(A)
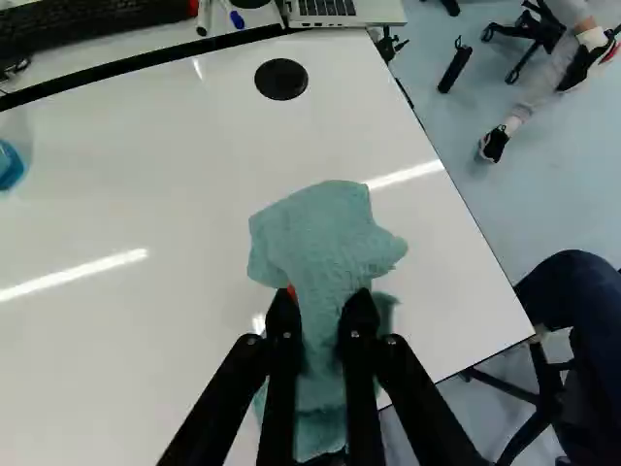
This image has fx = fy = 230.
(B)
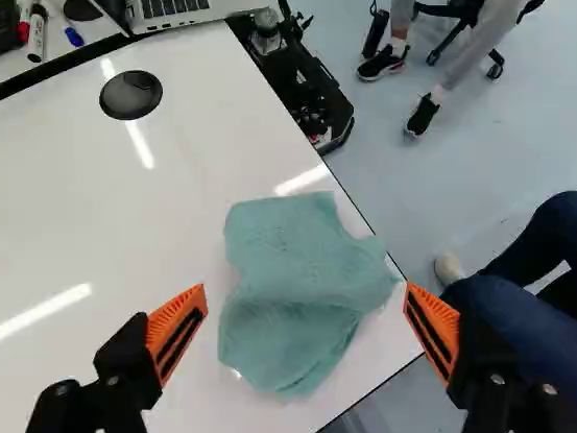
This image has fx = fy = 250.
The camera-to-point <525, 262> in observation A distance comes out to 115 cm.
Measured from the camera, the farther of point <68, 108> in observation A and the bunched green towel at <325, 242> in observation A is point <68, 108> in observation A.
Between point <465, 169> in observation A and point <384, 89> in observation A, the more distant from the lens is point <465, 169> in observation A.
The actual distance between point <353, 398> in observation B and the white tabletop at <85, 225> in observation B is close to 38 cm.
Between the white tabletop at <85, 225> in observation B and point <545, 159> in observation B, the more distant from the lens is point <545, 159> in observation B.
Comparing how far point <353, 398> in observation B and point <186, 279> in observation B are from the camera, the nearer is point <353, 398> in observation B.
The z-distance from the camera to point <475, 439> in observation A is 93 cm.
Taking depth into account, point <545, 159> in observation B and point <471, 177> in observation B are 46 cm apart.
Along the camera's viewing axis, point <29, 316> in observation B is 28 cm out.
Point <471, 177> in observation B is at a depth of 122 cm.
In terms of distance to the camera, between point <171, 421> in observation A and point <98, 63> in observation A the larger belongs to point <98, 63> in observation A.
